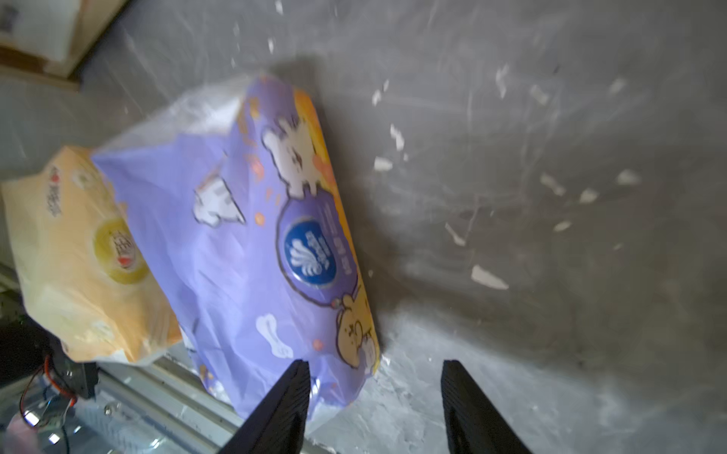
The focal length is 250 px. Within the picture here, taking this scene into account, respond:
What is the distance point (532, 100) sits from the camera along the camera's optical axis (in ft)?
0.33

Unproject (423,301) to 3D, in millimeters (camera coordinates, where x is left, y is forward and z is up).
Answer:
(-27, 131, -35)

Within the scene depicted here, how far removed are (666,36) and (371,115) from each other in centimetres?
10.7

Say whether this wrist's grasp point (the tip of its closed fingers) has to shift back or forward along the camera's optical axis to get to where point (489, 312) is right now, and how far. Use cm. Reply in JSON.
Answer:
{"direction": "forward", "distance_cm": 2.4}

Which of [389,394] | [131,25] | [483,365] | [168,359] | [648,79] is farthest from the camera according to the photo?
[168,359]

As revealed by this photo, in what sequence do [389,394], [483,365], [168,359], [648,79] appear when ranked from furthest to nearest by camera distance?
[168,359] > [389,394] > [483,365] > [648,79]

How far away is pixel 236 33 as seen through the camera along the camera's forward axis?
0.486 feet

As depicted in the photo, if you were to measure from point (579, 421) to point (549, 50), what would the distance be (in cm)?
14.5

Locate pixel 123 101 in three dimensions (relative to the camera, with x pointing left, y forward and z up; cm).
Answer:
(19.2, 19.7, 9.1)

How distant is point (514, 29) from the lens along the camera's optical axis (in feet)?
0.33

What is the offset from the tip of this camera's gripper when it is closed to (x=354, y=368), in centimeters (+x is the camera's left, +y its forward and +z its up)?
(0.8, 1.5, -0.6)

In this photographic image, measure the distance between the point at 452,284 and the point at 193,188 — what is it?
0.412 ft

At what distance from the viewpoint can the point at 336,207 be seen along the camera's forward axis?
11.8 centimetres

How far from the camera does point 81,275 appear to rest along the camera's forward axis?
147 mm

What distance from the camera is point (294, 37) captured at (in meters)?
0.14

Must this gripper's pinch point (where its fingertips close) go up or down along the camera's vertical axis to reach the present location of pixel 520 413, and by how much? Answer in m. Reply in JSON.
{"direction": "down", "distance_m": 0.032}

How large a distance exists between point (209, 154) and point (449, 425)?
13.3 centimetres

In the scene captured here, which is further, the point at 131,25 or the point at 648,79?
the point at 131,25

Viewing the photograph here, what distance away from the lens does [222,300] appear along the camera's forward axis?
11.5 centimetres

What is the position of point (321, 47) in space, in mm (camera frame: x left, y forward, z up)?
(26, 130, 86)

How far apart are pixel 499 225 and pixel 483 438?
0.08 metres

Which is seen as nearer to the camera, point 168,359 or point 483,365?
point 483,365

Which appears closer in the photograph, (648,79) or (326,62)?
(648,79)

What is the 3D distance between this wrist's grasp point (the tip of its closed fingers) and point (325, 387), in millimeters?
25

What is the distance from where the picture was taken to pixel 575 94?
0.313 ft

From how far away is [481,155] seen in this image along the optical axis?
110 mm

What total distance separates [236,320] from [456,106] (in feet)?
0.43
